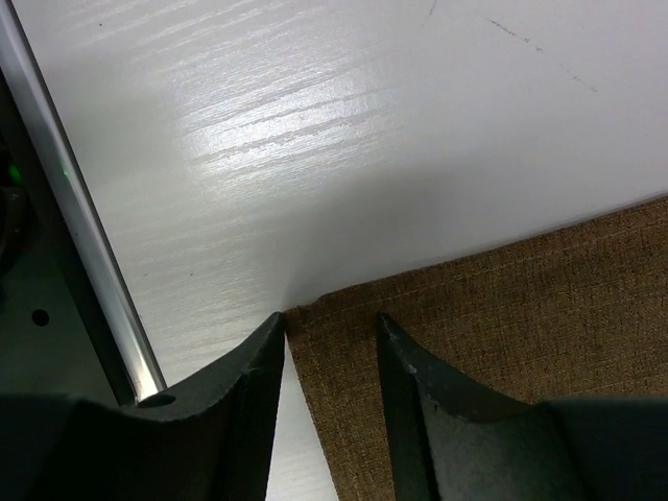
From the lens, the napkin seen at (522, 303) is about 14.7 cm away.
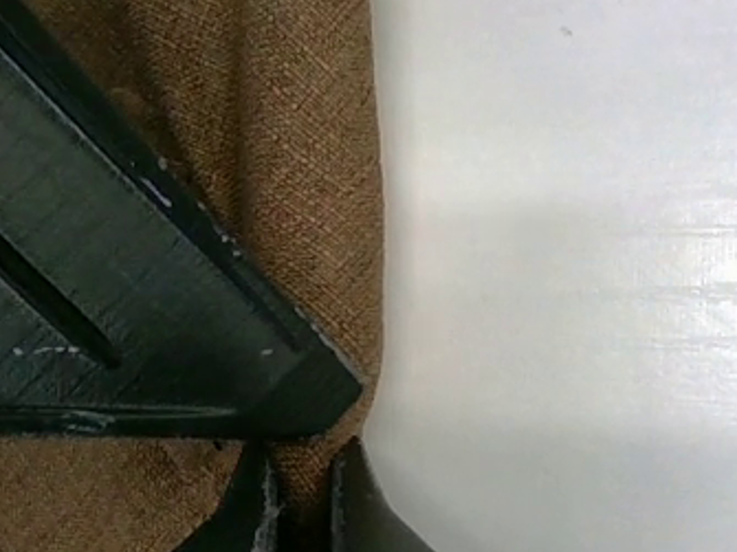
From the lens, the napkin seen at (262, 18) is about 15.3 cm away.
